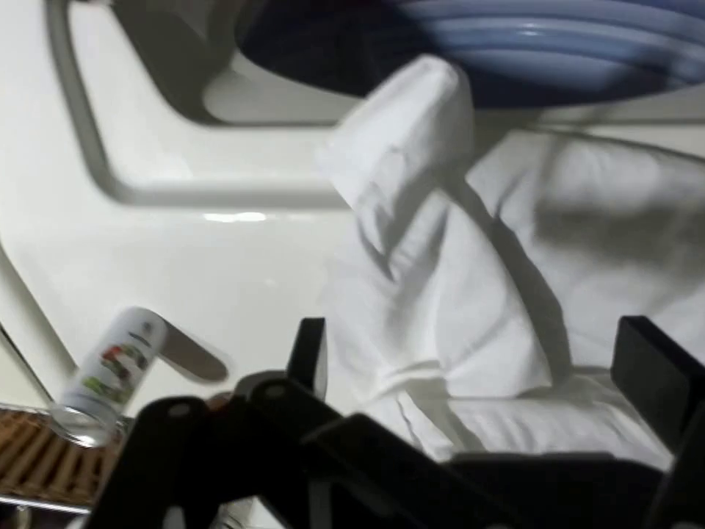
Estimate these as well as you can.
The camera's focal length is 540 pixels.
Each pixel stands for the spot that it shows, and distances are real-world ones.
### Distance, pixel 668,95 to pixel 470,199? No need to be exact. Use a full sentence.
Measured point to point, pixel 668,95 and pixel 470,199 are 0.15 m apart.

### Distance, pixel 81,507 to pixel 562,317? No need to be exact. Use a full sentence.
Measured point to point, pixel 81,507 and pixel 562,317 are 0.36 m apart.

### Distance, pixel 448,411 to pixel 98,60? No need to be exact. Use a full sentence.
Measured point to point, pixel 448,411 and pixel 98,60 are 0.31 m apart.

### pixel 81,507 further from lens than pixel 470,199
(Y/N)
Y.

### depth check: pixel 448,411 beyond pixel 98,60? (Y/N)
N.

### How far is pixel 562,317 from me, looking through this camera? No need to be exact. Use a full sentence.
From the viewpoint of this photo, pixel 562,317 is 0.34 m away.

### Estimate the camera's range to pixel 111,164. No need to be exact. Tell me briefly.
Pixel 111,164 has a depth from the camera of 0.37 m.

